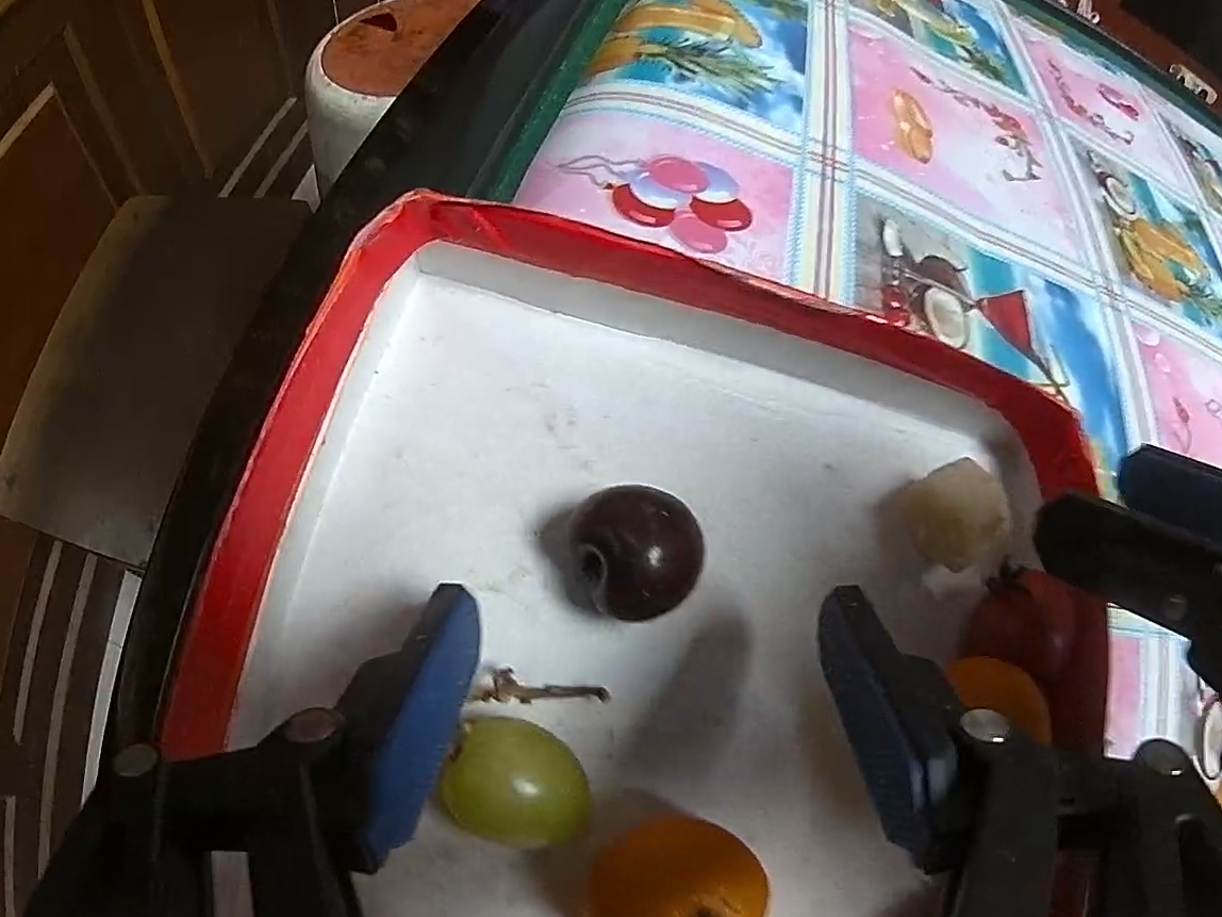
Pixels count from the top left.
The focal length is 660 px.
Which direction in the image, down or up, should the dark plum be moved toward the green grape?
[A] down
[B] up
[A]

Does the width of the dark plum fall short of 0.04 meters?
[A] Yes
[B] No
[A]

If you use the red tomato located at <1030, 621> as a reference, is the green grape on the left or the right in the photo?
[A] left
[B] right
[A]

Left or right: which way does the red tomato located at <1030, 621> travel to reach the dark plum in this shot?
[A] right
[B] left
[B]

